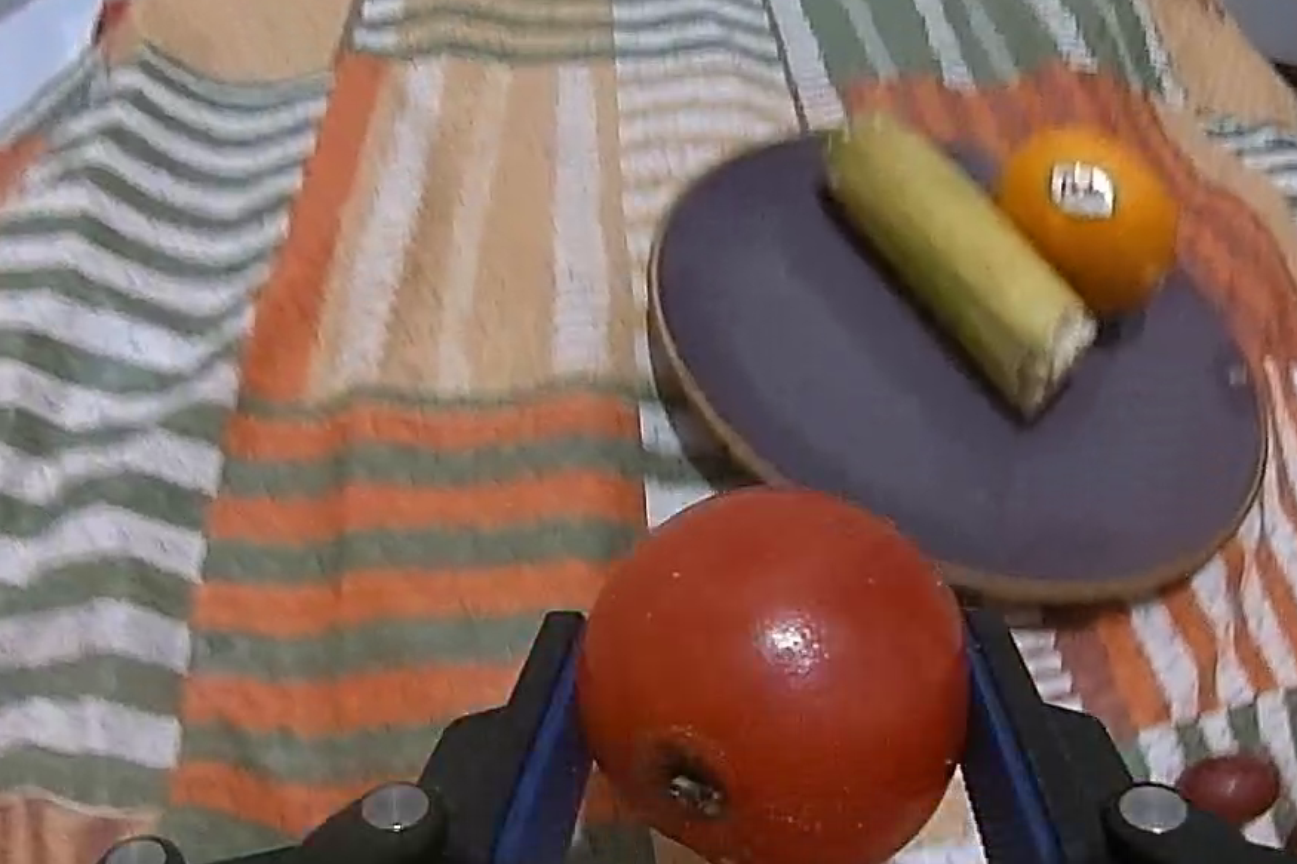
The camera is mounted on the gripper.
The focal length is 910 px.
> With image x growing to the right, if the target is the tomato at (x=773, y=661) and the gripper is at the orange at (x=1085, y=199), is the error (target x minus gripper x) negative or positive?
negative
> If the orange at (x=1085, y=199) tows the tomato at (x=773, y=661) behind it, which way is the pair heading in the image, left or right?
right
